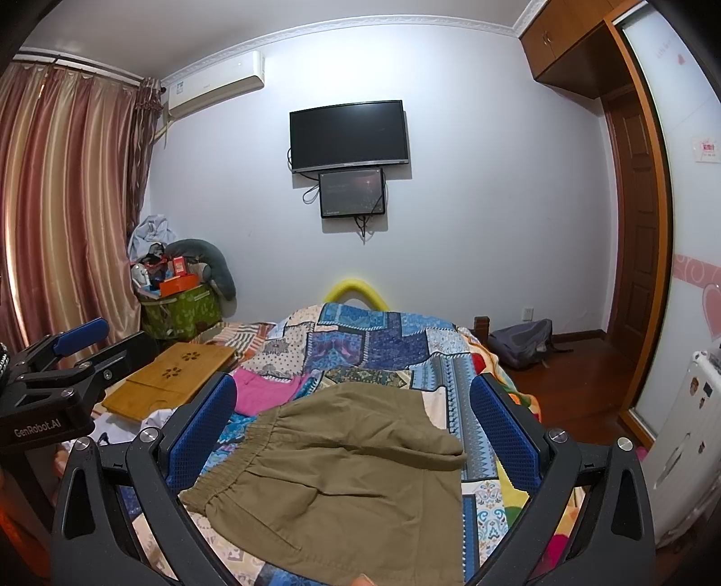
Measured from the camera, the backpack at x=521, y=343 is 1479 mm away.
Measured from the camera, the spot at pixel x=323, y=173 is 1576 mm away.
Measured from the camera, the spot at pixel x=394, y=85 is 1414 mm away.
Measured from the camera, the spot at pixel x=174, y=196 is 1778 mm away.
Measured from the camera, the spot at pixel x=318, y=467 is 345 mm away.
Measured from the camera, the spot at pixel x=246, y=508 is 252 mm away.
